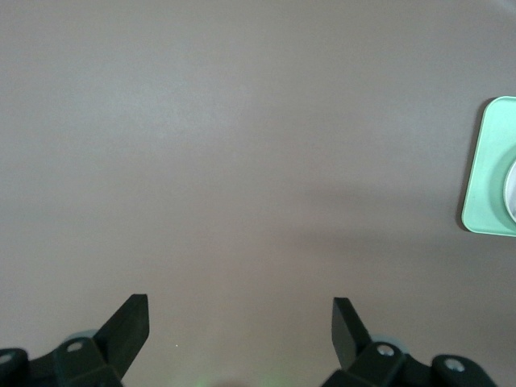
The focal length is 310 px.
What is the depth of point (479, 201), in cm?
61.9
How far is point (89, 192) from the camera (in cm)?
62.8
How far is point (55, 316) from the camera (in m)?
0.663
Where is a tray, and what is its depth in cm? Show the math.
Location: (486, 215)
Opposite edges: (488, 104), (488, 233)
Apparent size = 233 - 104 = 129 px
Actual size ~ 25.5 cm
Distance = focal length * actual size / apparent size = 310 * 25.5 / 129 = 61.3 cm
